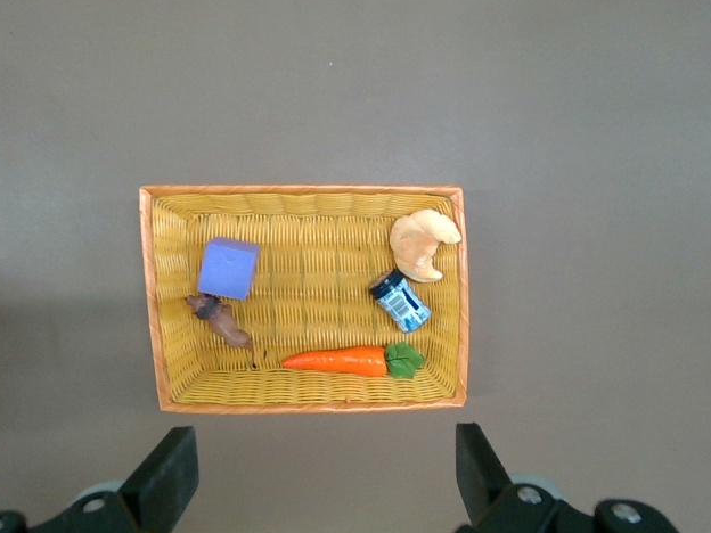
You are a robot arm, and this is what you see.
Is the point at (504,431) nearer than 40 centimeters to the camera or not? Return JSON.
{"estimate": false}

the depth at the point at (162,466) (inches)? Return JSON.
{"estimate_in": 4.8}

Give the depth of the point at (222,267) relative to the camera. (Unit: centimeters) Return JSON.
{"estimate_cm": 53.5}

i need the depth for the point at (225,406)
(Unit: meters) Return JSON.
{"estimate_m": 0.558}

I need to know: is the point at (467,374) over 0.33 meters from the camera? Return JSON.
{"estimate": true}

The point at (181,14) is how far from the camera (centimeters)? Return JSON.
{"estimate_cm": 57.3}

